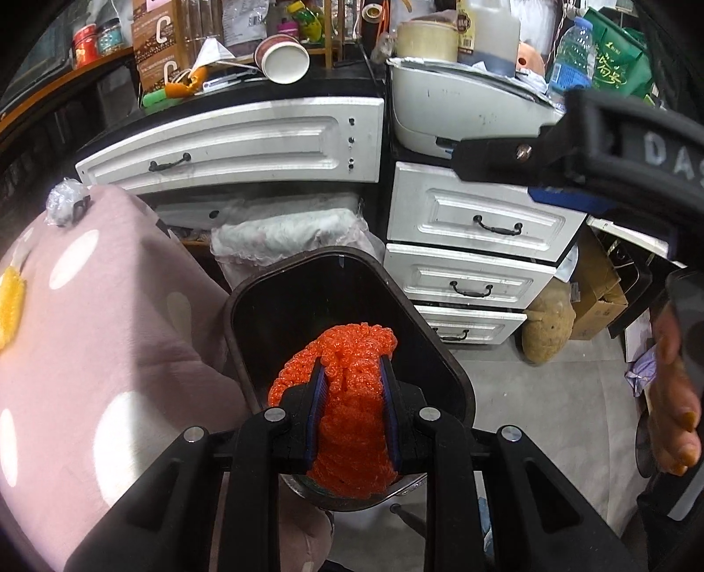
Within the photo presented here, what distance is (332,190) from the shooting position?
53.2 cm

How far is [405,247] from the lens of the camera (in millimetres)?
531

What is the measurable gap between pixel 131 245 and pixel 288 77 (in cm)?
29.4

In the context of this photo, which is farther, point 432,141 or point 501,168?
point 432,141

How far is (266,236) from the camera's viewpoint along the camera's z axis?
0.51m

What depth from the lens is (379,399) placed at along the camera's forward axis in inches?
3.89

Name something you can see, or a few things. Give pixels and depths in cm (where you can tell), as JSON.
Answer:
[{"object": "black trash bin", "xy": [245, 333], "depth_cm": 33.1}, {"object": "crumpled orange foam net", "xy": [348, 418]}]

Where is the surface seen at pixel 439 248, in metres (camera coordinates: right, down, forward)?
(0.181, -0.097, 0.537)

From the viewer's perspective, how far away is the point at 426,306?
66.4 cm

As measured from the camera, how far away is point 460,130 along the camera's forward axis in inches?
12.16

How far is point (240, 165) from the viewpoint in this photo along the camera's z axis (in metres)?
0.41

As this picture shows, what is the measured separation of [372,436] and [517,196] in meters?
0.49

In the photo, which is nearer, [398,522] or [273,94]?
[273,94]

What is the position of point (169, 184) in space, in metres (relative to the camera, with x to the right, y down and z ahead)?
(-0.381, -0.230, 0.429)

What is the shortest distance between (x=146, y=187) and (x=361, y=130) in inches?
18.68

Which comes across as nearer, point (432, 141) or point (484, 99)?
point (484, 99)

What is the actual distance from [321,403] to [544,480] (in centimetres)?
8.0

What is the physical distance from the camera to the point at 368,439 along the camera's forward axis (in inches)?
3.49
